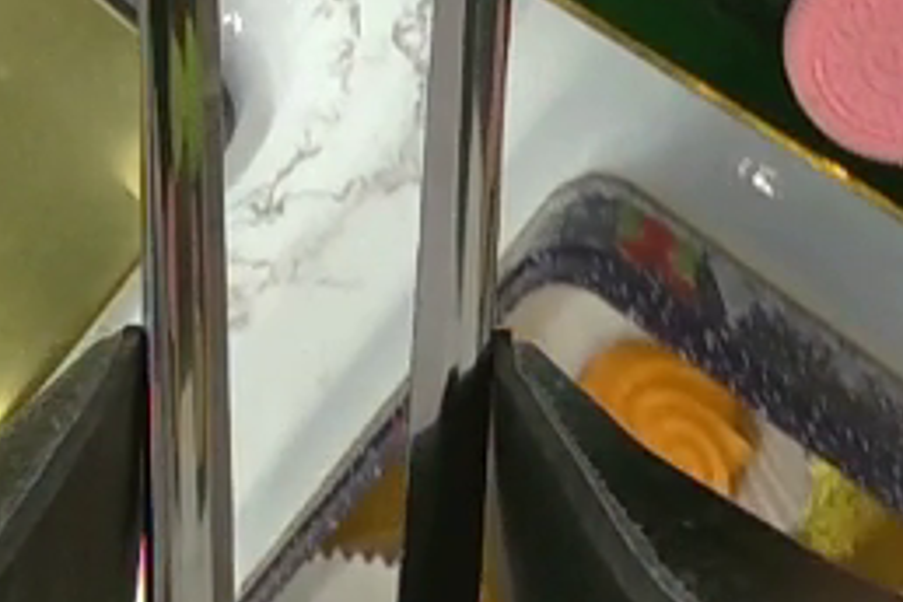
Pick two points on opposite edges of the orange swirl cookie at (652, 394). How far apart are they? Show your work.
Physical size ≈ 3.8 cm
Opposite edges: (597, 358), (748, 459)
Size in pixels = sqrt((748 - 597)^2 + (459 - 358)^2) = 182 px
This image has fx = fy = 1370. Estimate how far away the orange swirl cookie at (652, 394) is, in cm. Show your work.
Distance = focal length * physical size / size in pixels = 1370 * 3.8 / 182 = 28.6 cm
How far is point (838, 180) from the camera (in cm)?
26.2
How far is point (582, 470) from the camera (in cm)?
10.4
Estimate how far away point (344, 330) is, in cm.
33.5
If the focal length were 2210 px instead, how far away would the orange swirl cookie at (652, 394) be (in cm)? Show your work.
Distance = focal length * physical size / size in pixels = 2210 * 3.8 / 182 = 46.1 cm
